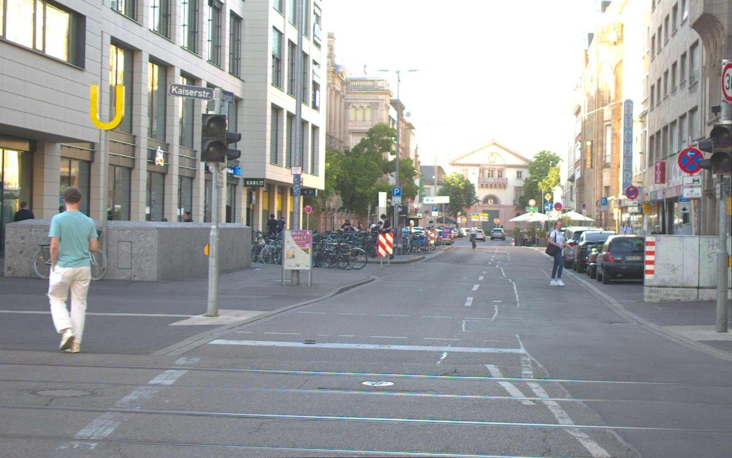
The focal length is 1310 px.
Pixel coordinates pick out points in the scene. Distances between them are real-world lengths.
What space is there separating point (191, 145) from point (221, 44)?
7078 mm

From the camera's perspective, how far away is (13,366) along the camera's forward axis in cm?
1404

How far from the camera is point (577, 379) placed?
1409 cm

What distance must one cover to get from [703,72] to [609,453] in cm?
5353

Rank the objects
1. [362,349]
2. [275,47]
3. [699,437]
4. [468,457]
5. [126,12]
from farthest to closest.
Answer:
[275,47], [126,12], [362,349], [699,437], [468,457]

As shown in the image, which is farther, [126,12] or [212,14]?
[212,14]

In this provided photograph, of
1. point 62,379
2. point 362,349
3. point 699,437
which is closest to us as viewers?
point 699,437

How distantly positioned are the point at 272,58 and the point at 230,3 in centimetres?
662

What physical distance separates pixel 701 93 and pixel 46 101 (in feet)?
115

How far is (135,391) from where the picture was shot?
488 inches

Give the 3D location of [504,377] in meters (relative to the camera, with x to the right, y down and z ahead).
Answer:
(1.51, 1.63, 14.02)

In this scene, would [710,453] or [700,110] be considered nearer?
[710,453]

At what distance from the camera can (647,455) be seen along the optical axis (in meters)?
9.40

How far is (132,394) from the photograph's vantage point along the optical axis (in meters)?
12.3

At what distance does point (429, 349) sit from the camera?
16930 mm

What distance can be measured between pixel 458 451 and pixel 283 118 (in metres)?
63.8

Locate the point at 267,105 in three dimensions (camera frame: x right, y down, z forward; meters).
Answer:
(-5.28, -6.46, 71.80)

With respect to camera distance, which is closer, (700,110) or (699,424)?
(699,424)

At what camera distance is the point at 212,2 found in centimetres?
6197

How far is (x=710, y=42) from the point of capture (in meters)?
58.4

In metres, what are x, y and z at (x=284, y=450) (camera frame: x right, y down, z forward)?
(-0.56, 1.60, 9.27)

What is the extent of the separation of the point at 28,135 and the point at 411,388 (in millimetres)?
27340

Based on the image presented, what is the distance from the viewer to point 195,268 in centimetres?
3180
